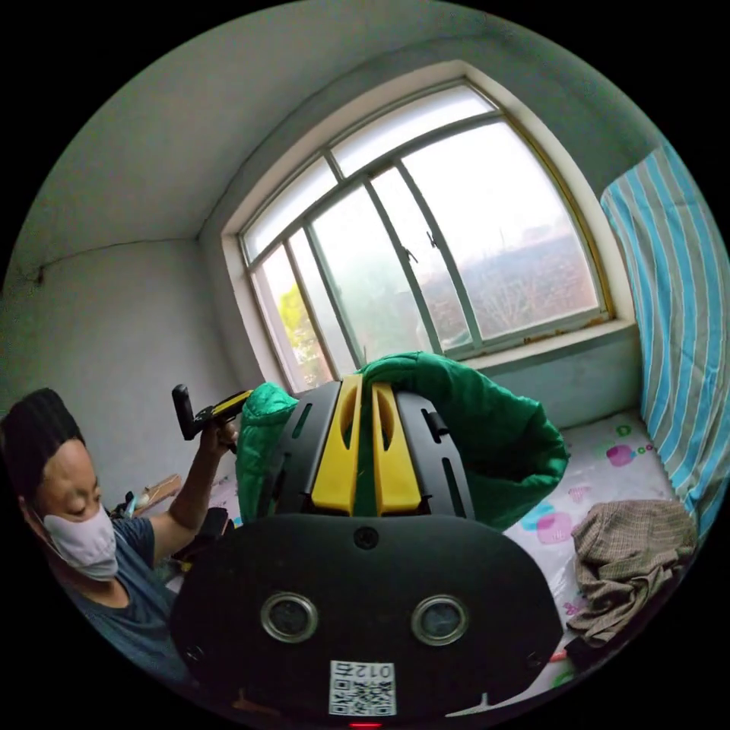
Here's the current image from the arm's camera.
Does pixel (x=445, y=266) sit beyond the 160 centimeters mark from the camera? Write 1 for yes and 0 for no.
0

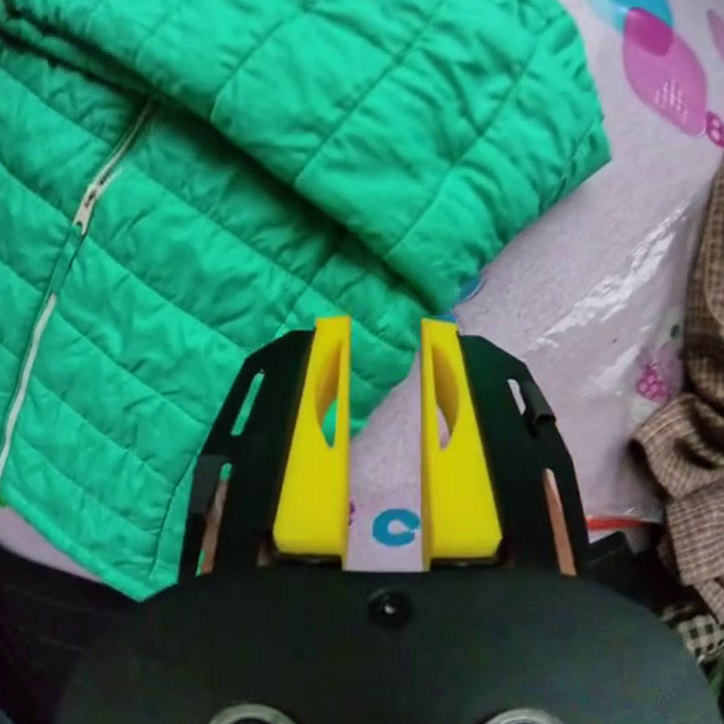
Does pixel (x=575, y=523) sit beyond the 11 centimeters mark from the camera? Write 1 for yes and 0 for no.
0

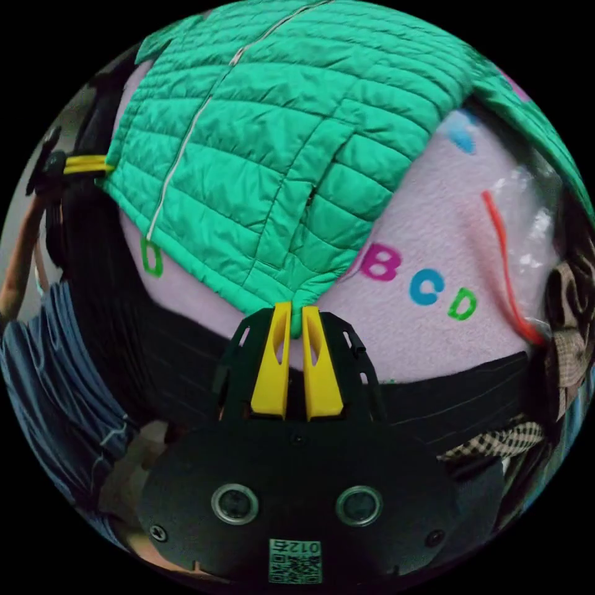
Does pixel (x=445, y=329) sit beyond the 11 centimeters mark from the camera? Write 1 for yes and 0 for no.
1

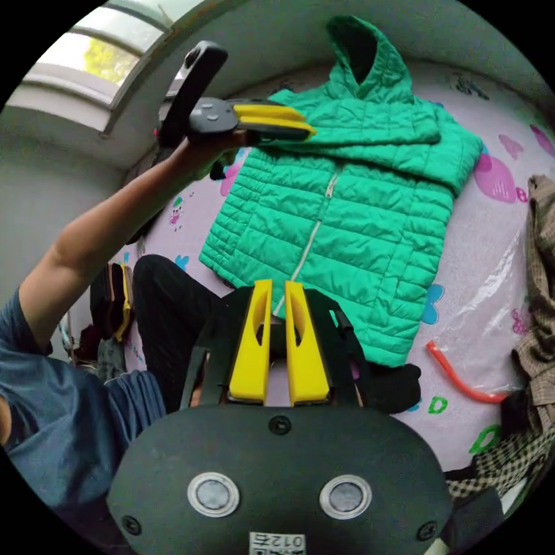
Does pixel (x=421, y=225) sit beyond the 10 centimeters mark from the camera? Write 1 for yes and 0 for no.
1

